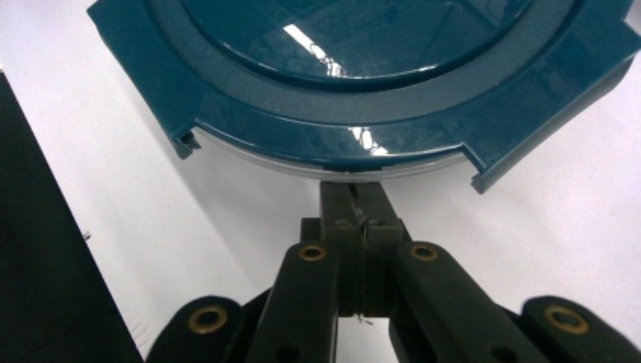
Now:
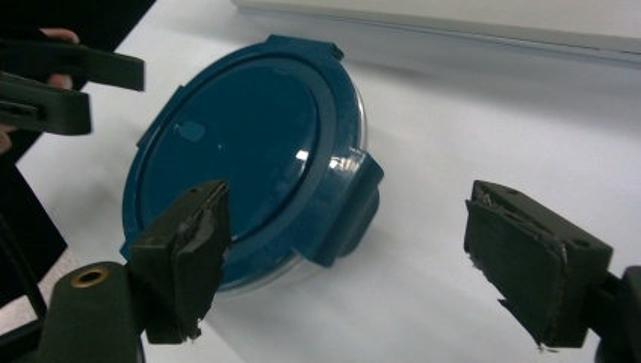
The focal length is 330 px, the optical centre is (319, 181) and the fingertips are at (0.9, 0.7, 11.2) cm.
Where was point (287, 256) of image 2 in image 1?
[444, 153]
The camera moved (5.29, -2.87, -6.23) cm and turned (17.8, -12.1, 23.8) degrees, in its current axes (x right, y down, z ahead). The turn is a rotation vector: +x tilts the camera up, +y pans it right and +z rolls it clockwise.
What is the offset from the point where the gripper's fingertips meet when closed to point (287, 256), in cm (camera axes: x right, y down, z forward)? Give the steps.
Match in image 1: (444, 153)
Lens distortion: small
With the camera's turn undone = (444, 153) rotated by (-17.8, 12.1, -23.8) degrees = (527, 187)
Shift in x = 527 − 287 = 240 px
Pixels from centre = 527 − 319 = 208 px
Depth = (focal length × move right − pixels from centre × move ahead) / shift = (330 × 5.29 − 208 × (-6.23)) / 240 = (1745.7 − (-1295.84)) / 240 = 3041.54 / 240 = 12.7 cm
Right of the camera = (x − centre x) × depth / focal length = (287 − 319) × 12.7 / 330 = -1.2 cm
Down from the camera = (y − centre y) × depth / focal length = (256 − 181) × 12.7 / 330 = 2.9 cm
Offset = (right, down, depth) − fingertips = (-1.2, 2.9, 12.7) − (0.9, 0.7, 11.2) = (-2.1, 2.2, 1.5) cm
Between the fingers? no
